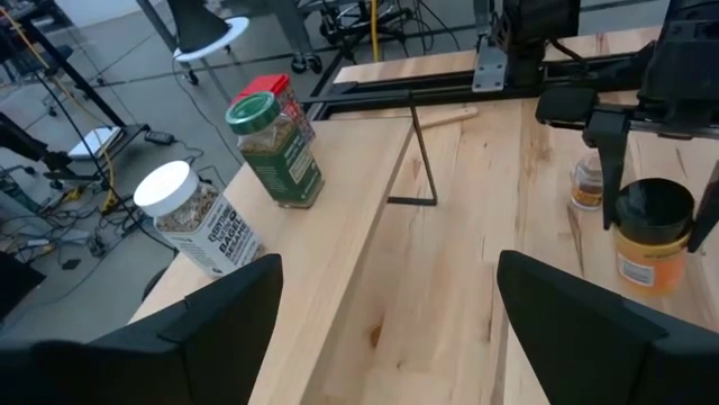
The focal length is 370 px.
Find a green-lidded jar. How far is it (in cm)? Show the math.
Pixel: (273, 145)
Opposite edges: (245, 96), (307, 207)
Size in pixels = √((307 − 245)² + (207 − 96)²) = 127 px
True size ≈ 11.3 cm
Distance from the camera = focal length × true size / size in pixels = 370 × 11.3 / 127 = 32.9 cm
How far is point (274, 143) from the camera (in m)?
0.304
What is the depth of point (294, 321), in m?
0.277
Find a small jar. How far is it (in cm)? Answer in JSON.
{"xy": [588, 183], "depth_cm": 40.9}
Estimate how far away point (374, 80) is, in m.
0.789
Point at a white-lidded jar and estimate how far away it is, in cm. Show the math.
Pixel: (200, 224)
Opposite edges: (174, 245), (223, 196)
Size in pixels = √((223 − 174)² + (245 − 196)²) = 69 px
True size ≈ 5.2 cm
Distance from the camera = focal length × true size / size in pixels = 370 × 5.2 / 69 = 27.9 cm
